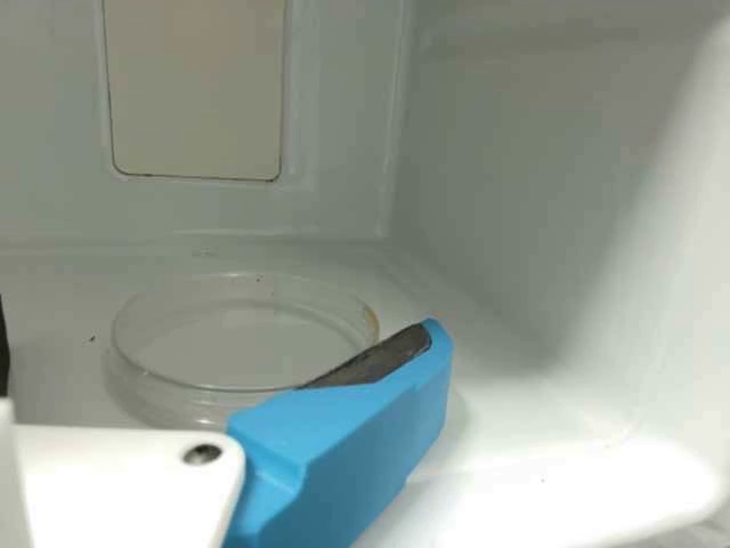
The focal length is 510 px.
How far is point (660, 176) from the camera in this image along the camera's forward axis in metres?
0.17

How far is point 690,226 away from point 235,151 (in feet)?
0.85

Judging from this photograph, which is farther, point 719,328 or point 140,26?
point 140,26

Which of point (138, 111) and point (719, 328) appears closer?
point (719, 328)

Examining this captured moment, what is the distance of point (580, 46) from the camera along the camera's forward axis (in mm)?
205

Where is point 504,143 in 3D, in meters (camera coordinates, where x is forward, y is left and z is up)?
(0.252, -0.068, 0.064)

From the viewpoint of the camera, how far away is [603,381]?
19.0 cm

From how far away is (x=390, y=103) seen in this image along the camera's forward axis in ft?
1.13

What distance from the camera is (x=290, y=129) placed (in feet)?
1.10

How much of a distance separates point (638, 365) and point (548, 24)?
0.15 meters

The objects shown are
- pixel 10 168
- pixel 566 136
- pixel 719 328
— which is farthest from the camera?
pixel 10 168

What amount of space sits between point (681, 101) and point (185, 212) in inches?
10.80

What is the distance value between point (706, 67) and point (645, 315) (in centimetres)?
8.0

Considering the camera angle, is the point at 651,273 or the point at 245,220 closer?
the point at 651,273

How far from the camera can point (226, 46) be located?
30.7cm

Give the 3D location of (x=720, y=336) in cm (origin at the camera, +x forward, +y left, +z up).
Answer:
(15.3, -10.6, -1.9)

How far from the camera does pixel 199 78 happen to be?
30.9 cm

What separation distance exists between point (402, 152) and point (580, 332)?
19.5cm

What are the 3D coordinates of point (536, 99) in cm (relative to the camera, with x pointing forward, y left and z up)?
(23.0, -7.7, 7.7)

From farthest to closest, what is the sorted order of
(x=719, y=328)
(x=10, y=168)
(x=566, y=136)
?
(x=10, y=168)
(x=566, y=136)
(x=719, y=328)

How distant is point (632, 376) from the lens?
18.0 centimetres

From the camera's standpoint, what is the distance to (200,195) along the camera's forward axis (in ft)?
1.09

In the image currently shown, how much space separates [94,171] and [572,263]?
271mm
